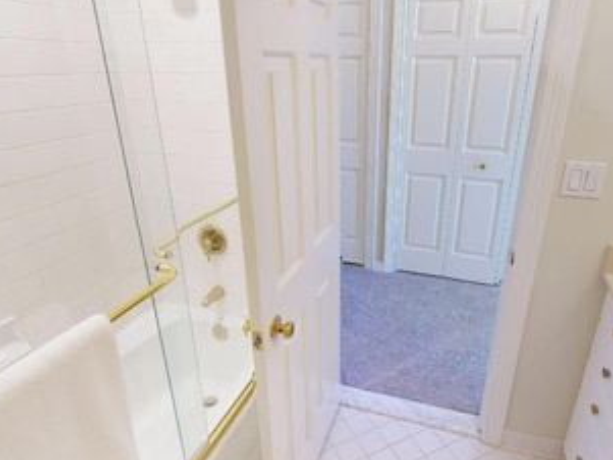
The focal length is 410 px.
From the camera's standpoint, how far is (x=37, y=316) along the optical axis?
168cm

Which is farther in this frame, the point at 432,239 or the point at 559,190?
the point at 432,239

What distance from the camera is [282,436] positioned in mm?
1201

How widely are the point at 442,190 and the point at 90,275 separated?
214 centimetres

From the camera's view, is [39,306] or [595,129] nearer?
[595,129]

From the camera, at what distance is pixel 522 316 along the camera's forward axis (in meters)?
1.44

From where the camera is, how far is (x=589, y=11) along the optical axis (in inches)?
41.9

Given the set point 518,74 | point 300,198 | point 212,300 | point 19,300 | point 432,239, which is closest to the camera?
point 300,198

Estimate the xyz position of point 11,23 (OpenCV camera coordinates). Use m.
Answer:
(-0.99, -0.70, 1.47)

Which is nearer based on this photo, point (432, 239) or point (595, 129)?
point (595, 129)

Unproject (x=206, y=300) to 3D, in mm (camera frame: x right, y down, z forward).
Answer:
(-439, 321, 1916)

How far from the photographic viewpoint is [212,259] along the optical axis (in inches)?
75.4

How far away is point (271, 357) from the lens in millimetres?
1060

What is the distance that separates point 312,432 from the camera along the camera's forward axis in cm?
150

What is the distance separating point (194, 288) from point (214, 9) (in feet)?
3.88

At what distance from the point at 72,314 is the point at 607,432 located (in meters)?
1.98

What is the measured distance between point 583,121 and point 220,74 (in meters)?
1.31

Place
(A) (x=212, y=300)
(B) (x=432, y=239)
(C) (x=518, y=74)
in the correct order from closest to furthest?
1. (A) (x=212, y=300)
2. (C) (x=518, y=74)
3. (B) (x=432, y=239)

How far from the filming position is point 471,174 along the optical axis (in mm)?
2630

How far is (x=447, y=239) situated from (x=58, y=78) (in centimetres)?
240

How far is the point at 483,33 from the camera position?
233 cm

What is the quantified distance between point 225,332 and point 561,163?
151cm

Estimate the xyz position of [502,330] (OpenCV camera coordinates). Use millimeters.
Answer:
(758, 384, 1497)
